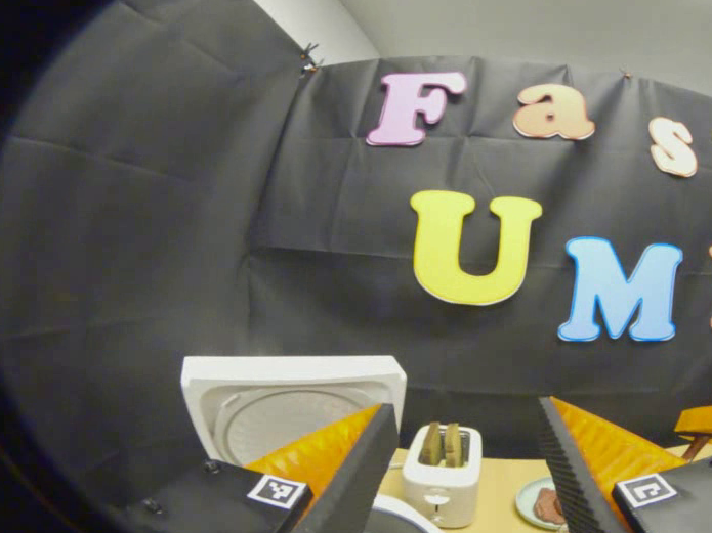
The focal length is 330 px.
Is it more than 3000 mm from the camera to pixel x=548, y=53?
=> no
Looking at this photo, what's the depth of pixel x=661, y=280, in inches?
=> ~23.4 in
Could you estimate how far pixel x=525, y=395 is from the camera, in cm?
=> ~72.5 cm
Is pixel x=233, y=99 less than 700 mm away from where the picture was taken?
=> no
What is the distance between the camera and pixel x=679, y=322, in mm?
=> ~553 mm
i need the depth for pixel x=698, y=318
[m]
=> ~0.524 m
